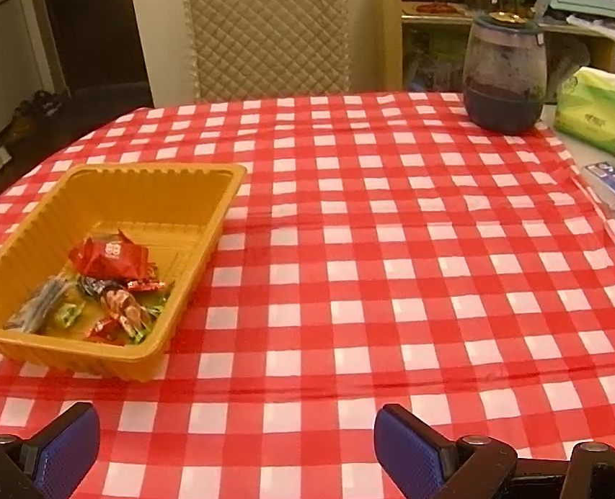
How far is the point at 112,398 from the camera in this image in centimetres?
39.9

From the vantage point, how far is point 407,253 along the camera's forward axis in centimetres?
53.5

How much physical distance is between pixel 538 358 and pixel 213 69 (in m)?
1.220

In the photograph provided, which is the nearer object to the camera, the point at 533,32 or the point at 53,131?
the point at 533,32

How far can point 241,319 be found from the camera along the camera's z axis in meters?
0.471

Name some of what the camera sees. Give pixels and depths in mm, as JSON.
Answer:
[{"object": "red packet", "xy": [113, 253], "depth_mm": 479}, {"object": "orange plastic tray", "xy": [9, 282], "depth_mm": 461}, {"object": "tissue pack", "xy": [593, 109], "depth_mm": 718}, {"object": "dark jar", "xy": [506, 73], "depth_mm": 702}]

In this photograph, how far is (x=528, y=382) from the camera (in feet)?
1.307

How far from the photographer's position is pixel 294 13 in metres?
1.334

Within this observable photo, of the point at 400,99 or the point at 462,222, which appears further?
the point at 400,99

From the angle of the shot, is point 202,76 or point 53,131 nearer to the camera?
point 202,76

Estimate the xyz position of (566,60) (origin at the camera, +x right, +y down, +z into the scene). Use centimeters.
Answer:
(76.4, -54.9, 137.2)

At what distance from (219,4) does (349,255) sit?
41.10 inches

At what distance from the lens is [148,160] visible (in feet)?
2.382

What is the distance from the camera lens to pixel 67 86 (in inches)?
128.43

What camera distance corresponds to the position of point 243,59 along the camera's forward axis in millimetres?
1388

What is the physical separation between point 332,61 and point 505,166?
846 mm

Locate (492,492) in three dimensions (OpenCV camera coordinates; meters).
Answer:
(0.030, 0.037, 0.075)

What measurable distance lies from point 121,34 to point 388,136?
2.901 metres
